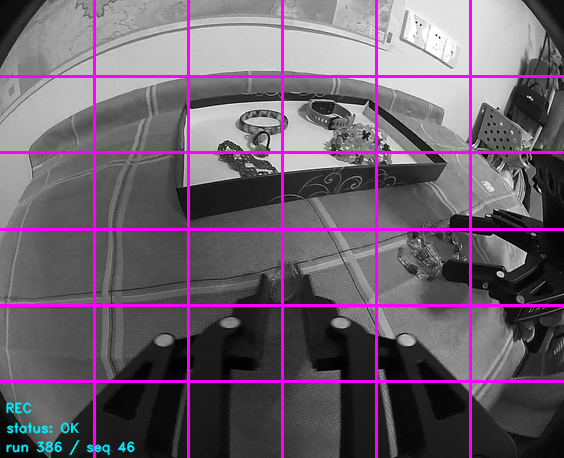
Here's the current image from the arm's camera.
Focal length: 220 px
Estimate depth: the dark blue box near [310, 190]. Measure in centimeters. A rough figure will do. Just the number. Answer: 17
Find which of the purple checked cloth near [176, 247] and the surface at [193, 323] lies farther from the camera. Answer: purple checked cloth near [176, 247]
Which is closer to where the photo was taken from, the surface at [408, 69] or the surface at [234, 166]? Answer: surface at [234, 166]
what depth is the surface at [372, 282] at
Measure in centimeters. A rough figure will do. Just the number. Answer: 14
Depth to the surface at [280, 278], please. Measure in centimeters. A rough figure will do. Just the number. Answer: 13
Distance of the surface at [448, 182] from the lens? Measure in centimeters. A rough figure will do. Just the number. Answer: 24
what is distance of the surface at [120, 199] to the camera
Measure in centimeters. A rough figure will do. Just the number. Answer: 15
